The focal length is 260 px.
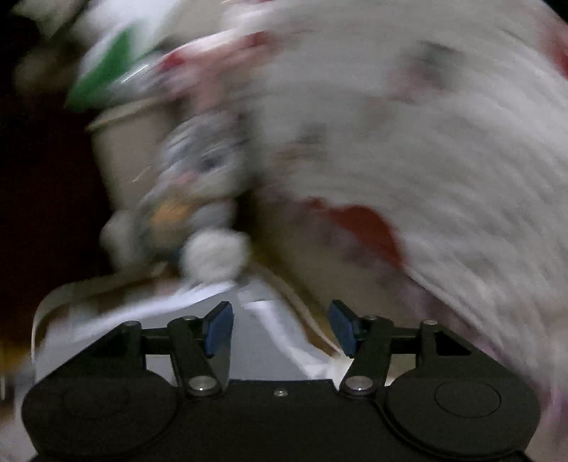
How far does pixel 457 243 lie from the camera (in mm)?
215

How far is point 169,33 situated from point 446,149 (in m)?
0.81

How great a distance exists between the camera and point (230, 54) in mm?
404

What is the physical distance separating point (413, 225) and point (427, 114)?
12.1 cm

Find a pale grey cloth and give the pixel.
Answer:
[249,348]

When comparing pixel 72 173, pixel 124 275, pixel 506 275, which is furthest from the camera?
pixel 124 275

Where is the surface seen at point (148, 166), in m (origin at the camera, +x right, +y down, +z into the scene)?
(-0.302, -0.185, 0.539)

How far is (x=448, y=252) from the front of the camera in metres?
0.23

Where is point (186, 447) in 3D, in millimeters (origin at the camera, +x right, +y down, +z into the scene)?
(-17, 37, 37)

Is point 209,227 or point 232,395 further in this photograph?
point 209,227

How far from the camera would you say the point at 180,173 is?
1.488 ft

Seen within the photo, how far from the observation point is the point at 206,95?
0.45m

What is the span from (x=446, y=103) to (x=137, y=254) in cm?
56.6

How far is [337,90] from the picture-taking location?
303 mm

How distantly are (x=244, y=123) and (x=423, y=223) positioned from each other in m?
0.39

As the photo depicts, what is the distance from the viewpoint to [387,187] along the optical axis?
0.924ft

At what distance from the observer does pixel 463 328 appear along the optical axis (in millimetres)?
220

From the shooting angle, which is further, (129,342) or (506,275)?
(506,275)
